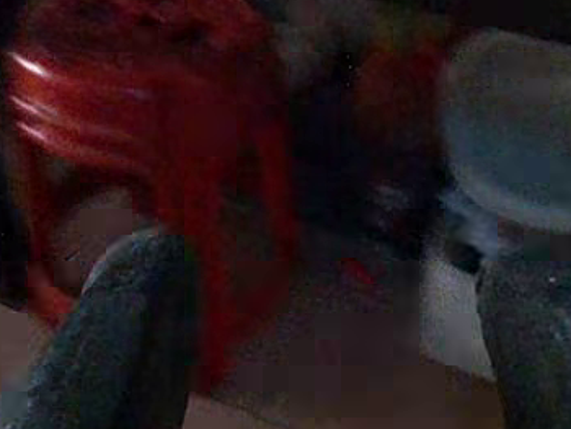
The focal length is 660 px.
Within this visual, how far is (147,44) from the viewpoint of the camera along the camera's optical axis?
0.666 metres

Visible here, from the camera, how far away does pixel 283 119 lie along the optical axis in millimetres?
818

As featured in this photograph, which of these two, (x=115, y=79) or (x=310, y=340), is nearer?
(x=115, y=79)

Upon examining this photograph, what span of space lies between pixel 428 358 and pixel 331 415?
0.164 m

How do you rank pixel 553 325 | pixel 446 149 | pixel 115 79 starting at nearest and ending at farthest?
1. pixel 553 325
2. pixel 115 79
3. pixel 446 149

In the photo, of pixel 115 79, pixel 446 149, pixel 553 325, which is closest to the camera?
pixel 553 325

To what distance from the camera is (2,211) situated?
87.0 centimetres

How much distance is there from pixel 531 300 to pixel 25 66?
2.225ft

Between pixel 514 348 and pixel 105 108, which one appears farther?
pixel 105 108

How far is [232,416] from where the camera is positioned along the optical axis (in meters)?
0.850

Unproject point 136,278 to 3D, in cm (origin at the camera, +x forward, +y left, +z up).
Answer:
(8.0, 1.8, -0.8)

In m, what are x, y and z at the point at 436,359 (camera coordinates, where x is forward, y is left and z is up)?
(0.907, -0.209, -0.201)

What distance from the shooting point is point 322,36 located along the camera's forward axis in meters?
0.978

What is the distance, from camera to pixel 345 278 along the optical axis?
1009 millimetres

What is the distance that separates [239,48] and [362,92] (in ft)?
1.097

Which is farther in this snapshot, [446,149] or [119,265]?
[446,149]

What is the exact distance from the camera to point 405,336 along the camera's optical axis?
94.0cm

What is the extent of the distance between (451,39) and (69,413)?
953 millimetres

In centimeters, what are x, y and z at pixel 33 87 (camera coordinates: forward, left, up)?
(66.5, 25.4, 12.8)

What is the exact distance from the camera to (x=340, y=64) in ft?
3.271

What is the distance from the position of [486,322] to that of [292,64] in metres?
0.896

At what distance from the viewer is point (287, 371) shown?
89.6cm

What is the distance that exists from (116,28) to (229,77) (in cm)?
13.7
